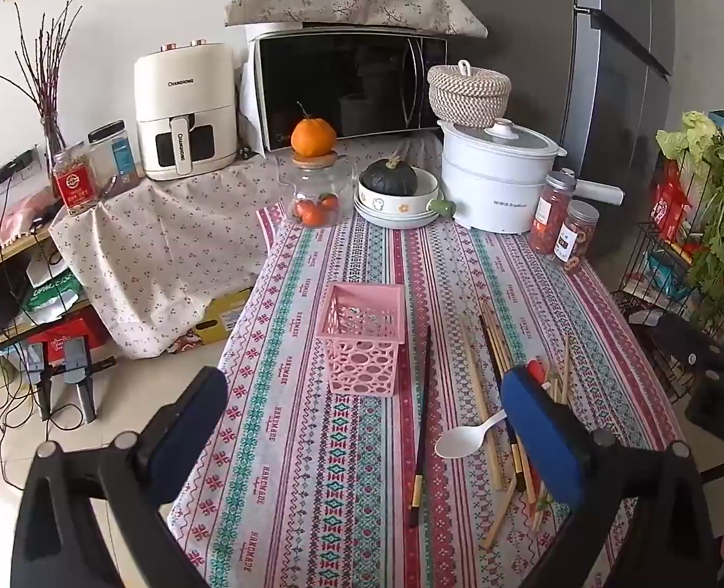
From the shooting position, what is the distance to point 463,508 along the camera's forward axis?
0.24 metres

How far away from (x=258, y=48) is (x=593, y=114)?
0.70 metres

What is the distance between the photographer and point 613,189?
0.52 meters

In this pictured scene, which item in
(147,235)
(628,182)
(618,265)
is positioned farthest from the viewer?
(618,265)

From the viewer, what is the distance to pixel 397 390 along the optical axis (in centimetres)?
34.1

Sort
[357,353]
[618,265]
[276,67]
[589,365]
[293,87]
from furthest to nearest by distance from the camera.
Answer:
[618,265], [293,87], [276,67], [589,365], [357,353]

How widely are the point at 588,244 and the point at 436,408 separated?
1.245 feet

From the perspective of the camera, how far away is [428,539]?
217 millimetres

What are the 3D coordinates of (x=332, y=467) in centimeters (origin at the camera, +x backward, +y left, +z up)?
(-27.5, 2.7, -16.3)

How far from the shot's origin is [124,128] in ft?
1.62

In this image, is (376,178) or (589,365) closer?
(589,365)

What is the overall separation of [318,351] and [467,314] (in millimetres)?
203

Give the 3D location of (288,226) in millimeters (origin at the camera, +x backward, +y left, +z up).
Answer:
(-592, 138, 126)

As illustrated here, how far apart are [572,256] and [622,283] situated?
0.23 m

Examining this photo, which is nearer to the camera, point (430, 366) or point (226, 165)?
point (430, 366)

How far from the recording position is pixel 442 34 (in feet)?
1.80

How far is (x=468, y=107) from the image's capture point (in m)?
0.49

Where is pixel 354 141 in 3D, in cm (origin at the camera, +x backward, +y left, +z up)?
(-69.9, 1.7, 35.2)

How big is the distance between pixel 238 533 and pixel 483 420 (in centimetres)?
26.1

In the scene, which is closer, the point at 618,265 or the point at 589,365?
the point at 589,365

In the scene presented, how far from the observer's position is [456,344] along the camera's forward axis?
0.39 metres

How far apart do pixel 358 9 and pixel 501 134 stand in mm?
373

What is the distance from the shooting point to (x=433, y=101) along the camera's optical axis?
53.7 cm
